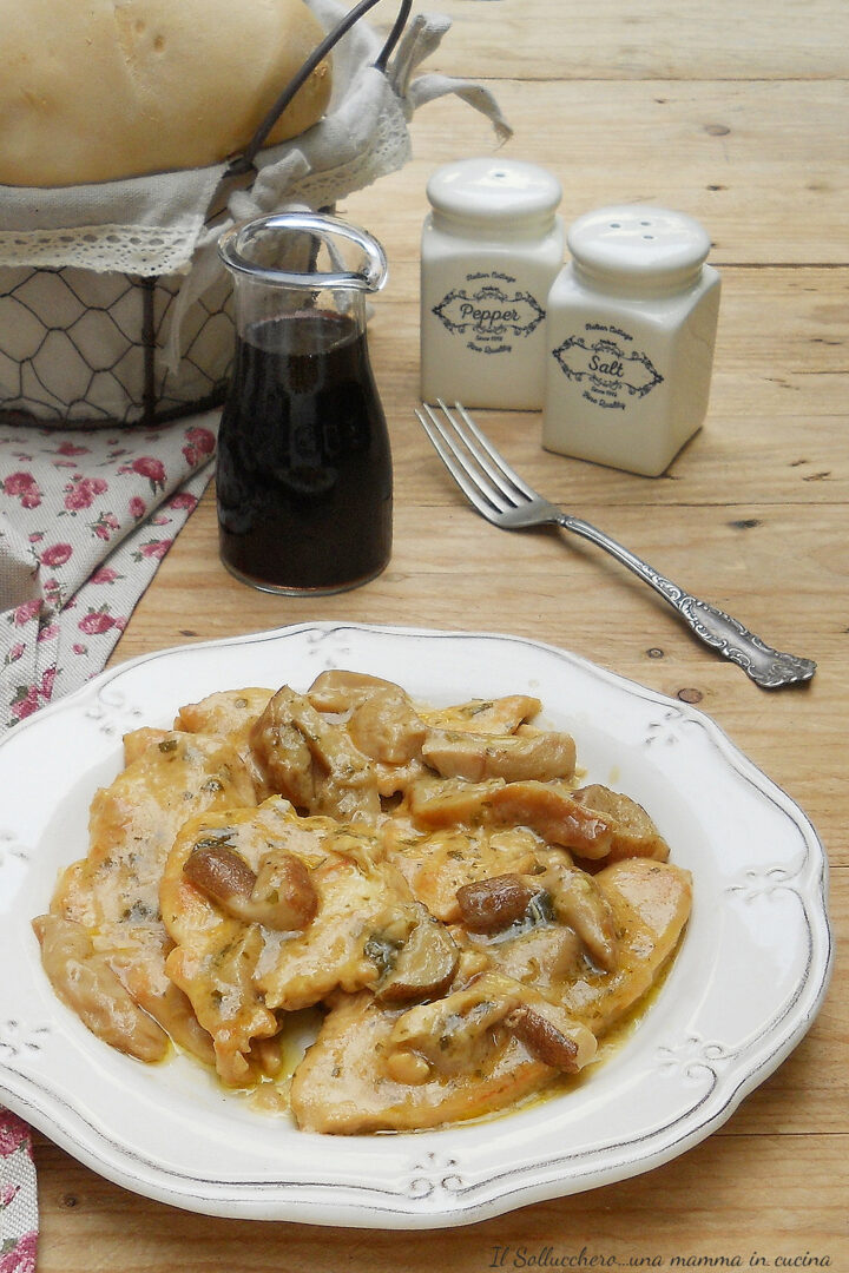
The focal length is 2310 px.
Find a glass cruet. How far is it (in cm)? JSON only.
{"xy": [304, 410], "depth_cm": 74.9}
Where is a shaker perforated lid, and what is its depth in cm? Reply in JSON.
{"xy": [638, 242], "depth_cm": 81.0}
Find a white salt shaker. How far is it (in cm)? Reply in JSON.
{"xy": [629, 337], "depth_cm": 81.3}
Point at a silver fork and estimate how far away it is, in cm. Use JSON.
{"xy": [539, 512], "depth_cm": 81.7}
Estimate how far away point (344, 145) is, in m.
0.822
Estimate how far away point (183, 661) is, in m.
0.709
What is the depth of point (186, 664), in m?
0.708
